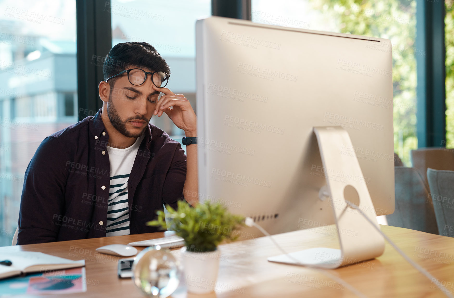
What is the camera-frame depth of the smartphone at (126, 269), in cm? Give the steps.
Edge pixels: (125, 258), (125, 278)
Actual size parallel to the image plane ≈ 4.3 cm
Size in the image = 278 - 258 = 20 px
Focal length ≈ 370 px
Depth = focal length * actual size / size in the image = 370 * 4.3 / 20 = 79.5 cm
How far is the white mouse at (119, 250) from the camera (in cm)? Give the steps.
Edge pixels: (96, 248), (137, 253)
Actual size parallel to the image plane ≈ 10.5 cm
Size in the image = sqrt((137 - 96)^2 + (253 - 248)^2) = 41 px
Depth = focal length * actual size / size in the image = 370 * 10.5 / 41 = 94.8 cm
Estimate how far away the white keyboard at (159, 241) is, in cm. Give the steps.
Edge pixels: (129, 245), (182, 238)
Actual size parallel to the image plane ≈ 14.7 cm
Size in the image = sqrt((182 - 129)^2 + (245 - 238)^2) = 53 px
Depth = focal length * actual size / size in the image = 370 * 14.7 / 53 = 102.6 cm
